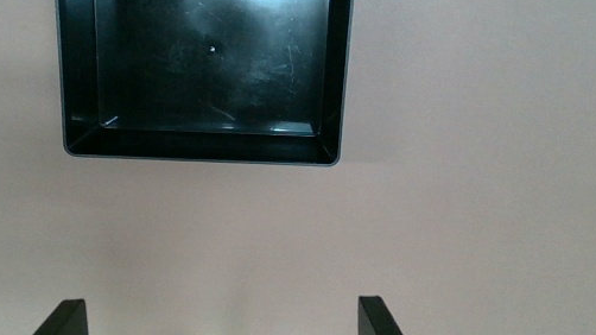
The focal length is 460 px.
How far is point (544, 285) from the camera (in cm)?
68.4
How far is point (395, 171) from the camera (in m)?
0.643
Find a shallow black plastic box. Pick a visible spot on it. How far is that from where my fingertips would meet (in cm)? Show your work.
Where the fingertips would meet: at (223, 304), depth ≈ 16.4 cm
Shallow black plastic box: at (204, 49), depth ≈ 60.7 cm
Ahead = object depth - fingertip depth = 60.7 - 16.4 = 44.3 cm
Right of the fingertips ≈ -5.3 cm
Down from the fingertips ≈ -17.6 cm
Total distance = √(ahead² + right² + down²) = √(44.3² + (-5.3)² + (-17.6)²) = 48.0 cm
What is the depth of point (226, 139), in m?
0.617
